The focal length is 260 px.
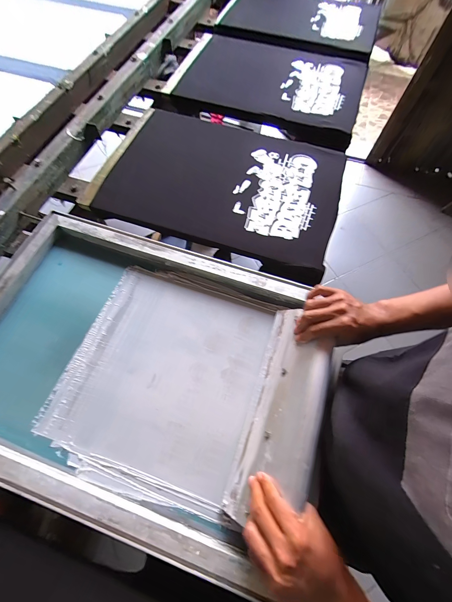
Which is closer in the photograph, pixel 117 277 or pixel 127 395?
pixel 127 395

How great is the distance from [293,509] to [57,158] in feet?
2.84

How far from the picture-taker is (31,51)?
126.7 centimetres

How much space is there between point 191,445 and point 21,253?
0.52m

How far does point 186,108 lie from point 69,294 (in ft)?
2.62

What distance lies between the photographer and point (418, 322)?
39.7cm

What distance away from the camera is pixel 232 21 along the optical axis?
112.1 centimetres

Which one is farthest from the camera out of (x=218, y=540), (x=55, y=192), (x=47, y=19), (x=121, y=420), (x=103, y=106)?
(x=47, y=19)

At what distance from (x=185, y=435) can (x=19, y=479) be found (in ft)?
0.79

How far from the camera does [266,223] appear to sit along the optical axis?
0.62 m

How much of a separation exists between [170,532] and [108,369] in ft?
0.86

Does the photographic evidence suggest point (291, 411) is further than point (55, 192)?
No

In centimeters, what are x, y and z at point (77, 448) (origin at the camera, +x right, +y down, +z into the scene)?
(-23.8, 23.7, 42.2)

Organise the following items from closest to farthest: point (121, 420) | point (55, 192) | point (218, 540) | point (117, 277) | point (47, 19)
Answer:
1. point (218, 540)
2. point (121, 420)
3. point (117, 277)
4. point (55, 192)
5. point (47, 19)

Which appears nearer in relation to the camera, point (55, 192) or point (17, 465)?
point (17, 465)

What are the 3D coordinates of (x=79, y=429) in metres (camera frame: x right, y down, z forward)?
(-0.241, 0.212, 0.433)

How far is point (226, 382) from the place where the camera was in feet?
1.53

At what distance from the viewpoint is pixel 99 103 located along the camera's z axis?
2.575 feet

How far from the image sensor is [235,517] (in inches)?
14.20

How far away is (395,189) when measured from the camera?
7.372 ft

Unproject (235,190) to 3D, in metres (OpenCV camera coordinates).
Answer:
(0.025, -0.280, 0.665)

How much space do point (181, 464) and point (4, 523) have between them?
31.0 centimetres

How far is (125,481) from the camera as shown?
15.90 inches
